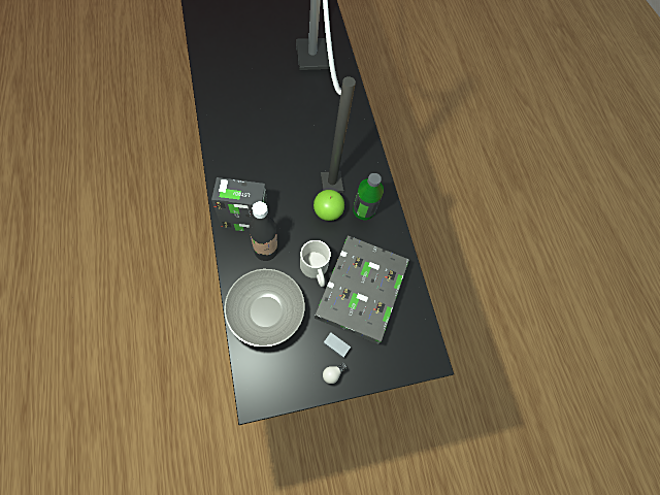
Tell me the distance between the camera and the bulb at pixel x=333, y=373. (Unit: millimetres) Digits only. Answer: 956
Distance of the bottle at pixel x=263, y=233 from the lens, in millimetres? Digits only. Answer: 939
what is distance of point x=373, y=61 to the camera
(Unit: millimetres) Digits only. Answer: 2293
